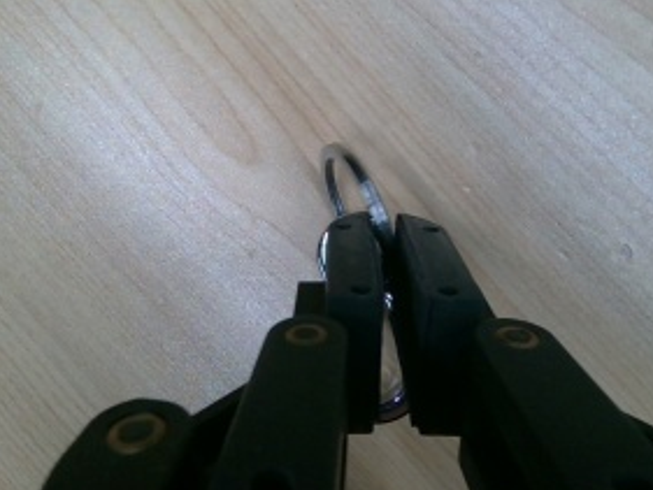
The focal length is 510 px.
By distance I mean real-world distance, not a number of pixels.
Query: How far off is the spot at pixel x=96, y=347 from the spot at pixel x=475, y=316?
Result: 0.095 m.
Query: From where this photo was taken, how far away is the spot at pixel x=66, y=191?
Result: 0.124 m.
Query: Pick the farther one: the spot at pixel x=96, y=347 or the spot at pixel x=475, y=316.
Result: The spot at pixel x=96, y=347.
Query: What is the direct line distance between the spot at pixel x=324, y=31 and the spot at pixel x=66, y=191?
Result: 0.073 m.
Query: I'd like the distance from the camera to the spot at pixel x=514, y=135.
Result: 0.112 m.
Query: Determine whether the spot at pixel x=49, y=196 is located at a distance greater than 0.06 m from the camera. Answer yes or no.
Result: Yes.
